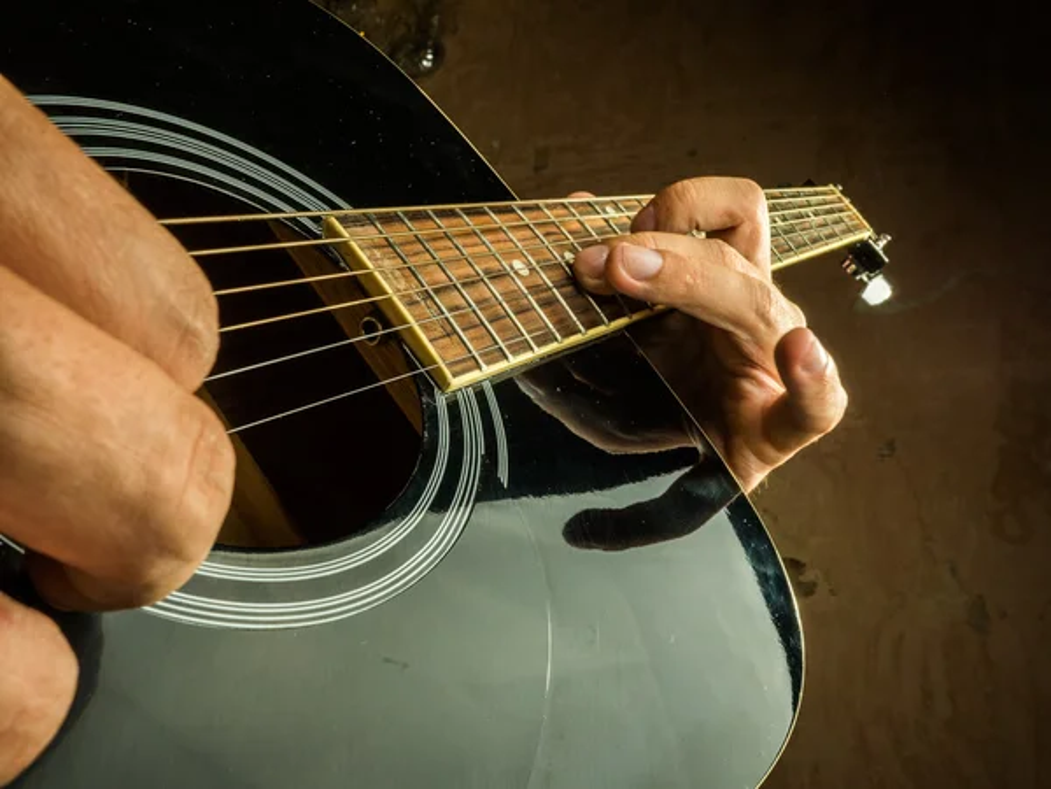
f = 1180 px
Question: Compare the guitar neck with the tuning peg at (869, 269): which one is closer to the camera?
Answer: guitar neck

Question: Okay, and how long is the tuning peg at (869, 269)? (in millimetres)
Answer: 44

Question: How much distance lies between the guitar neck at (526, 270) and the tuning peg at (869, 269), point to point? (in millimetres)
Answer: 344

